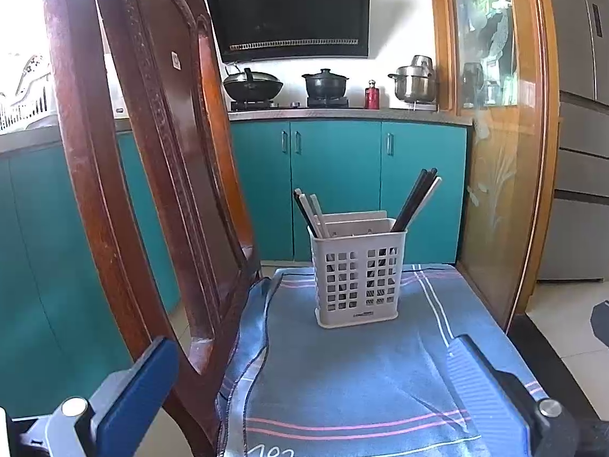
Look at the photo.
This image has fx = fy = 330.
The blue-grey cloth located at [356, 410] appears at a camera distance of 35 centimetres.
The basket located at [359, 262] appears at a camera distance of 49 centimetres.
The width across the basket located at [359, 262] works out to 14 centimetres.
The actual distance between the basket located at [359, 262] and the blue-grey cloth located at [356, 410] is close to 22 centimetres.
